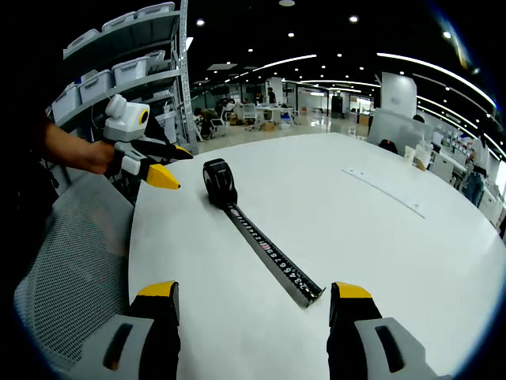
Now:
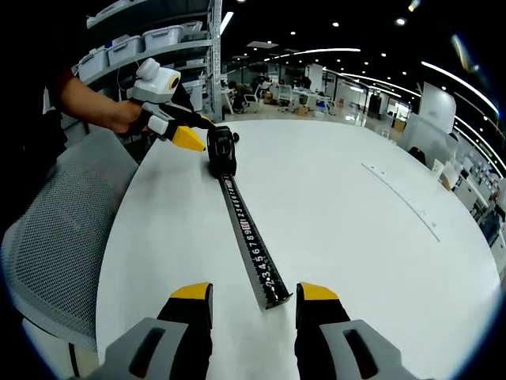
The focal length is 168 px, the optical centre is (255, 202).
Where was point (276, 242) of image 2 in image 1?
[293, 254]
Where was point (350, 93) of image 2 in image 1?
[312, 99]
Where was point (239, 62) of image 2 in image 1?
[201, 87]
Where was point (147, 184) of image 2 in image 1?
[150, 224]
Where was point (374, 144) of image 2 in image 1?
[347, 147]
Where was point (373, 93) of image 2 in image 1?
[334, 94]
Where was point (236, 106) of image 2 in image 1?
[204, 132]
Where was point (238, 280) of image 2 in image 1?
[274, 292]
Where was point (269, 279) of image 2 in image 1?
[301, 284]
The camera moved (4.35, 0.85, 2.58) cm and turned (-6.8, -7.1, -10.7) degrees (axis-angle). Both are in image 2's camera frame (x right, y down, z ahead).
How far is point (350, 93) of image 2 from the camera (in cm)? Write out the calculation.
Match in image 1: (312, 99)
Lens distortion: too large to triangulate
Depth ≈ 410.4 cm
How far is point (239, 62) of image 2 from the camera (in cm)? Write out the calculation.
Match in image 1: (201, 87)
Lens distortion: too large to triangulate
Depth ≈ 418.2 cm
